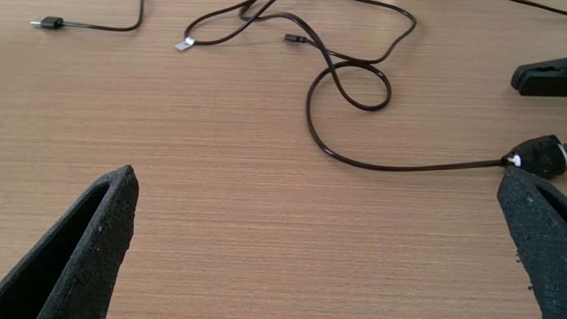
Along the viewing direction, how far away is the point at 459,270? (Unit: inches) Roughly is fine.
Estimated at 12 in.
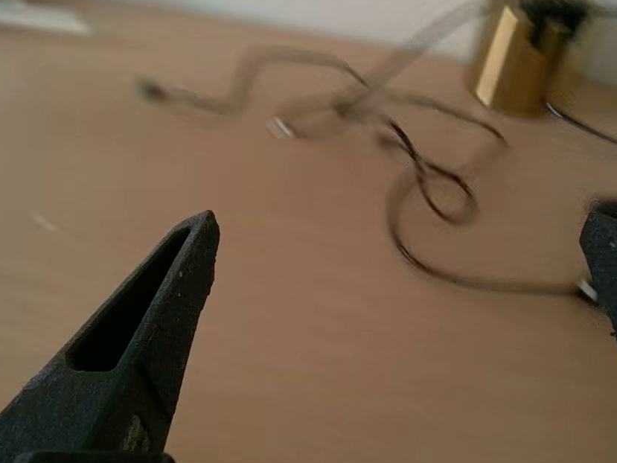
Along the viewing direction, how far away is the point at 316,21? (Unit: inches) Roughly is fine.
Estimated at 24 in.
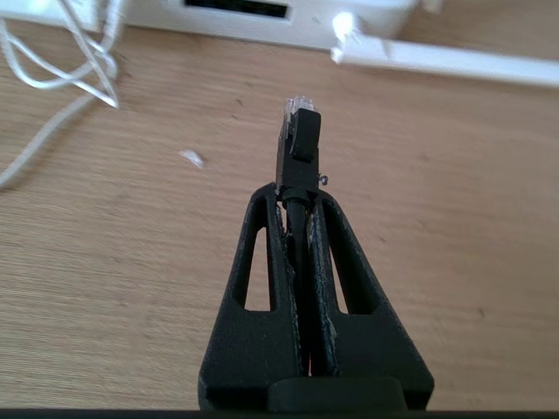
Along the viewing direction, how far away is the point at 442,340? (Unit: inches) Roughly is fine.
Estimated at 6 in.
